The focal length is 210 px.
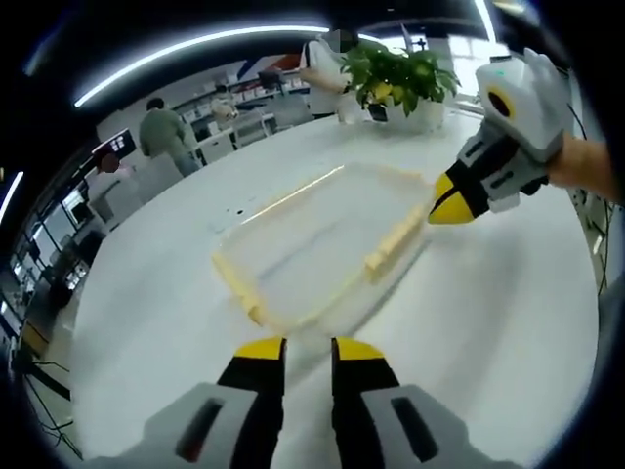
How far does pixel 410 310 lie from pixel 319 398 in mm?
98

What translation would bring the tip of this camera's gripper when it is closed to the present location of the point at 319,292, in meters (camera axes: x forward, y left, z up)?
(0.037, -0.011, 0.010)

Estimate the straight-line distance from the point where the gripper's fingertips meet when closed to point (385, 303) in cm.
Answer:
7.5

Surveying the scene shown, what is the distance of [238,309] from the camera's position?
187 millimetres

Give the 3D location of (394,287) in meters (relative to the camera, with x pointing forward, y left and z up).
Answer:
(0.168, -0.075, -0.040)

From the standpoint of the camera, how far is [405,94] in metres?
0.406

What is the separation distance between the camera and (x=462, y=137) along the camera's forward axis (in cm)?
46.4

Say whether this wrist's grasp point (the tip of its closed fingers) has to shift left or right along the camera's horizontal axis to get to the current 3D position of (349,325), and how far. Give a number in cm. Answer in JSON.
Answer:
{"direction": "right", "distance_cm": 3.3}

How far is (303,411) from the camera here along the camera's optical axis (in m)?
0.106

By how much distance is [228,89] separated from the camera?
399.2 cm

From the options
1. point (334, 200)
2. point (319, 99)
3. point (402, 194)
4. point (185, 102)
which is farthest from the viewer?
point (185, 102)

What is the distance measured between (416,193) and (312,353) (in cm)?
17.0

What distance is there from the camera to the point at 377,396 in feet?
0.168

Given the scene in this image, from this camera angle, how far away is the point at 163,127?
1507mm

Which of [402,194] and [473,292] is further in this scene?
[402,194]

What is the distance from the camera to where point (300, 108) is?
203.2 cm

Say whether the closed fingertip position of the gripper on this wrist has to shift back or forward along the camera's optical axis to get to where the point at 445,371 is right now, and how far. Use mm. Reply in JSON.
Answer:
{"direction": "back", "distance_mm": 23}

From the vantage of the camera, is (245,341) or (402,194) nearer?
(245,341)

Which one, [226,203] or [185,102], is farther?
[185,102]

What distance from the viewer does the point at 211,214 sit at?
1.193ft

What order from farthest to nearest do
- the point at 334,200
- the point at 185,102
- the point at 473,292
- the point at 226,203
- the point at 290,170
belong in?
1. the point at 185,102
2. the point at 290,170
3. the point at 226,203
4. the point at 334,200
5. the point at 473,292

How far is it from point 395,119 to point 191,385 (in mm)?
775

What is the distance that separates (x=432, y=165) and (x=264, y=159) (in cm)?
45.0

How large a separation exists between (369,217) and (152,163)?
1204 mm

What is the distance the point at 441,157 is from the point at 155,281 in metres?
0.591

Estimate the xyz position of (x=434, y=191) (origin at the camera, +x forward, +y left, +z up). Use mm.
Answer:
(159, -114, 46)

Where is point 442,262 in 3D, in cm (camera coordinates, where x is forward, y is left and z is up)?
(17.3, -13.3, -2.0)
